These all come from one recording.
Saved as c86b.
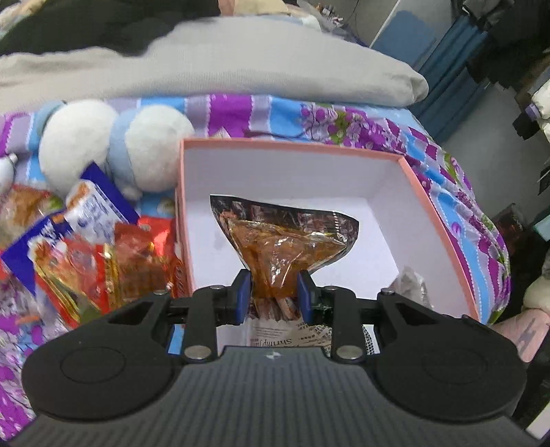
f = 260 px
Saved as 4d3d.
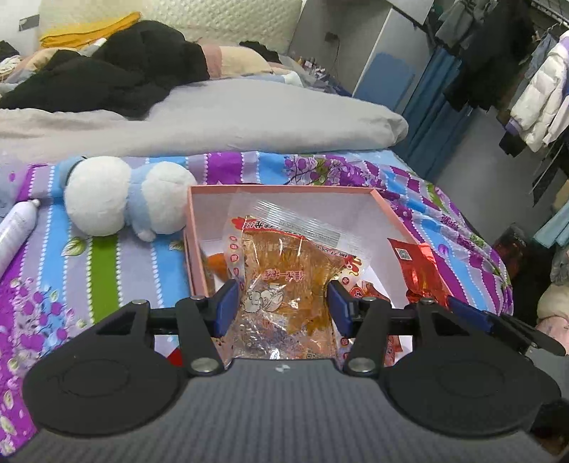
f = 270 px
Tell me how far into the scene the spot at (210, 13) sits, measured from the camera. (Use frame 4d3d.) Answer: 49.6 inches, roughly.
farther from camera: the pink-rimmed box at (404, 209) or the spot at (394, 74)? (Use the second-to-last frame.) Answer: The spot at (394, 74), I'd say.
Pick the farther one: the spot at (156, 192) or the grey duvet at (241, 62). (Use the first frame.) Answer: I'd go with the grey duvet at (241, 62).
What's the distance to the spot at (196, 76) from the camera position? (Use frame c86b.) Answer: That's 15.8 inches.
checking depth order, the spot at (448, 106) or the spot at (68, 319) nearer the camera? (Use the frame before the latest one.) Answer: That's the spot at (68, 319).
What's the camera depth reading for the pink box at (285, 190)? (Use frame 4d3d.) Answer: Estimated at 16.1 inches.
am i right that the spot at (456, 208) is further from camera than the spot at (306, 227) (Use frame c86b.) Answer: Yes
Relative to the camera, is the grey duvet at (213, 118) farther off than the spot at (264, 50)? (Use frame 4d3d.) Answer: No
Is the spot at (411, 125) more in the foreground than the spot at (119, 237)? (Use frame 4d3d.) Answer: No
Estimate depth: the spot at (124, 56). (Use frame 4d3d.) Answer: About 22.1 inches.
